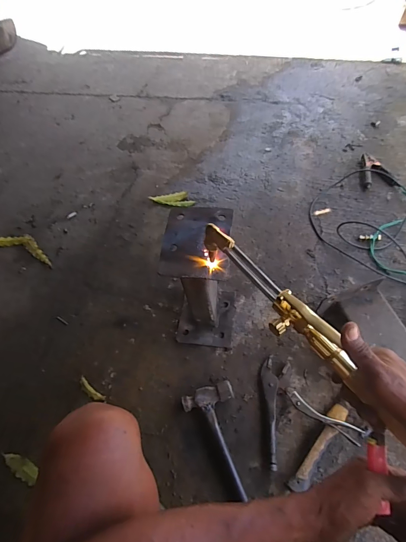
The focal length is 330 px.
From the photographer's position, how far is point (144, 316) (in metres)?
0.795

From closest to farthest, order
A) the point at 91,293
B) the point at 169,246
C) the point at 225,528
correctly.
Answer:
the point at 225,528
the point at 169,246
the point at 91,293

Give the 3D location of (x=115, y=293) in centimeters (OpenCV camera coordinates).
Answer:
(-22.0, 5.7, 82.7)

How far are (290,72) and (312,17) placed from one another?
0.458 metres

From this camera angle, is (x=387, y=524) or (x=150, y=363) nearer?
(x=387, y=524)

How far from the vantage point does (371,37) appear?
134.7cm

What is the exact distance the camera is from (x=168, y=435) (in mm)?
654

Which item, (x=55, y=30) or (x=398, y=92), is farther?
(x=55, y=30)

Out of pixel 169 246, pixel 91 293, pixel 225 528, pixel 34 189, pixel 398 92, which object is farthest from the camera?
pixel 398 92

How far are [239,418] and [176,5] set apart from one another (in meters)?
1.850

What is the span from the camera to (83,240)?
0.922 metres

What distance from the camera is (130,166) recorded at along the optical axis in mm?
1071

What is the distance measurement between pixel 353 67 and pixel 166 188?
89.5 centimetres

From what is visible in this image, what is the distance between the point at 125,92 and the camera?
4.179 ft

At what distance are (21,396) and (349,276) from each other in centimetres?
79.0

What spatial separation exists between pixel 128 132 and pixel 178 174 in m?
0.285

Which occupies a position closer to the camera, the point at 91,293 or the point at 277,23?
the point at 91,293

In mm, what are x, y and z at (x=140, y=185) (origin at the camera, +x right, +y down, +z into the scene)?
(-194, -264, 1015)

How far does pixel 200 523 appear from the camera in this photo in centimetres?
31.3

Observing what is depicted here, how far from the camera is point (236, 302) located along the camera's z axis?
2.586 ft

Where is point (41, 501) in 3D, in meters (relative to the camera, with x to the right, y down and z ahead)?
(-0.162, 0.231, 0.330)

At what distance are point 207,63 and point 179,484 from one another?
4.684 ft

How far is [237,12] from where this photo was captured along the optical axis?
1568 millimetres
